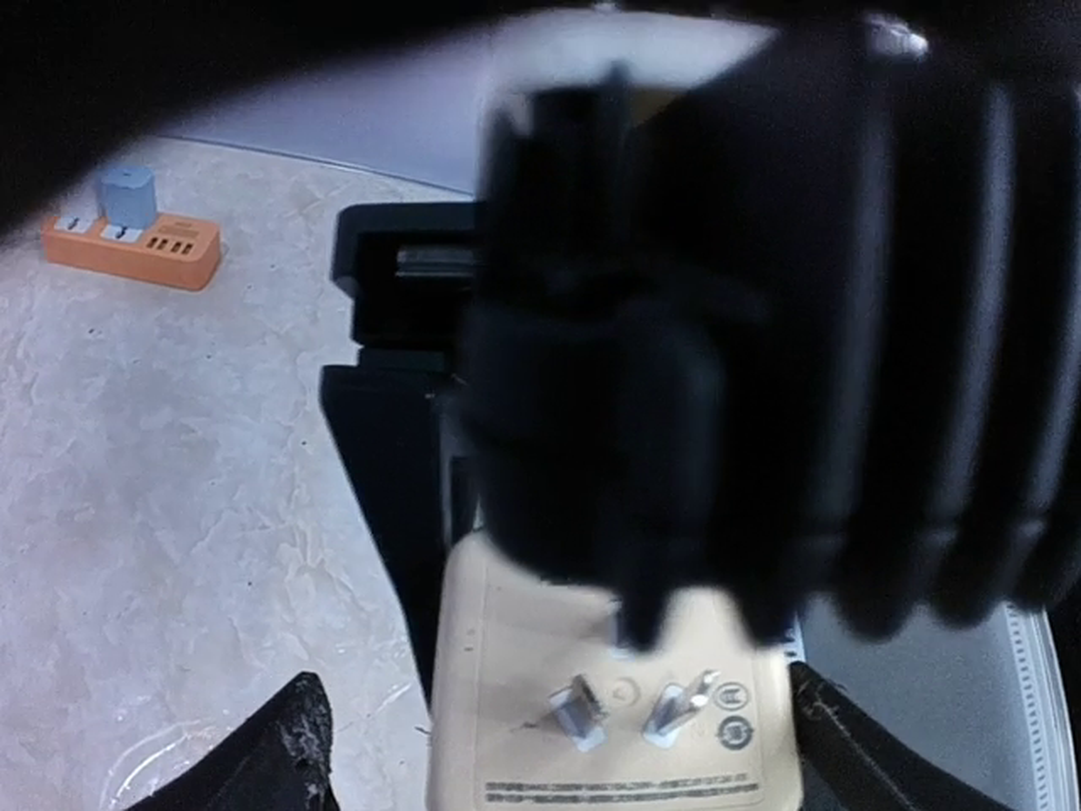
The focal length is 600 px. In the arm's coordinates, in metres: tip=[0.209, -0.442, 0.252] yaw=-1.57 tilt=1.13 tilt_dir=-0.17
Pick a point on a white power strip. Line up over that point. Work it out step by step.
White power strip: at (546, 713)
Spot straight below the gripper: (549, 702)
Offset right in the image ≈ -0.006 m
Offset up in the image ≈ -0.005 m
Image right, in the arm's axes = (cos(yaw), sin(yaw)) = (cos(-1.57), sin(-1.57)) = (0.001, -1.000)
Image up, in the arm's axes = (-sin(yaw), cos(yaw)) = (1.000, 0.001)
Move = offset right · image right + offset up · image up = -0.006 · (0.001, -1.000) + (-0.005) · (1.000, 0.001) = (-0.005, 0.006) m
New position = tip + move = (0.209, -0.442) + (-0.005, 0.006) = (0.204, -0.436) m
Length of the move = √((-0.005)² + 0.006²) = 0.008 m
Lined up already (within 0.02 m)? 0.008 < 0.02, so yes
